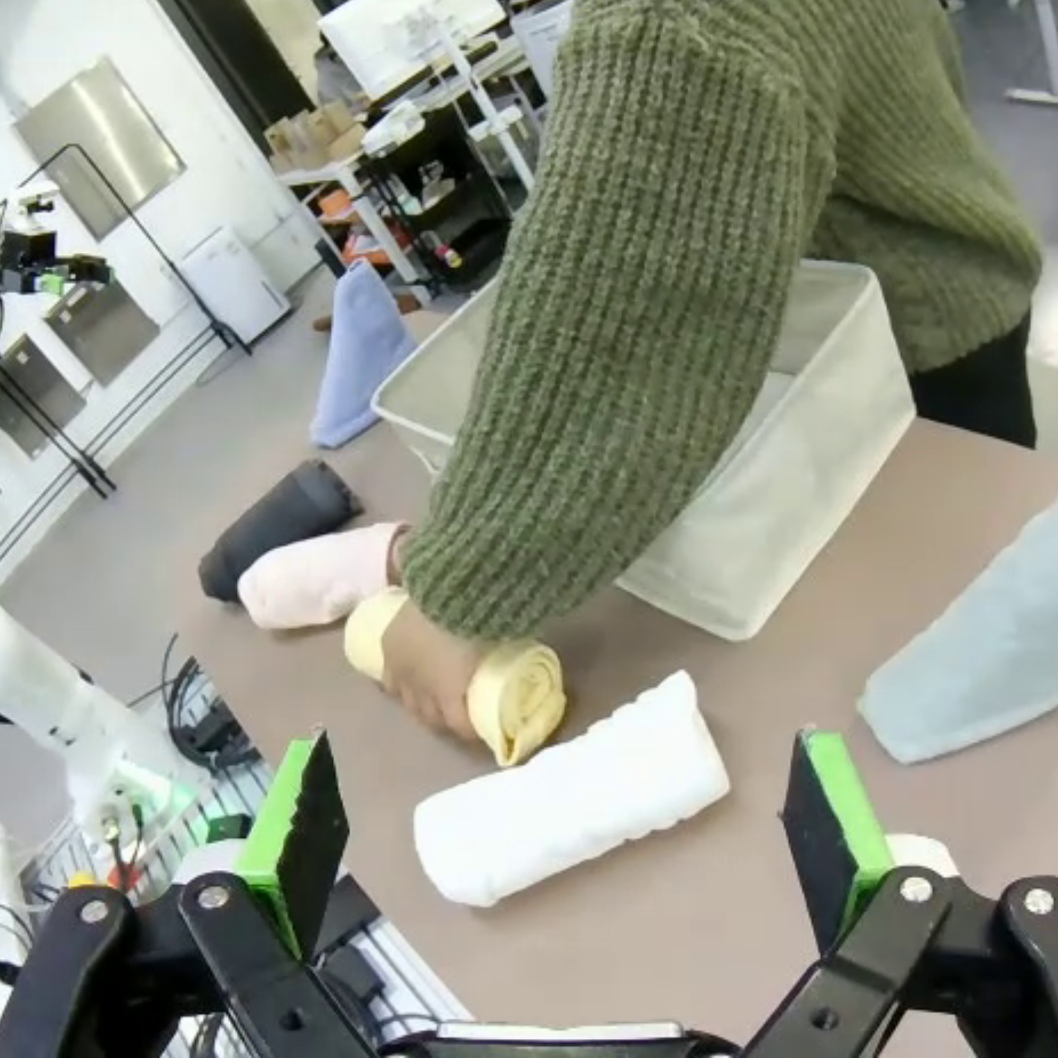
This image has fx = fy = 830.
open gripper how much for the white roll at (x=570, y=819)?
About 80 millimeters
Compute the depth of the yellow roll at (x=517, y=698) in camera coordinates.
About 590 millimeters
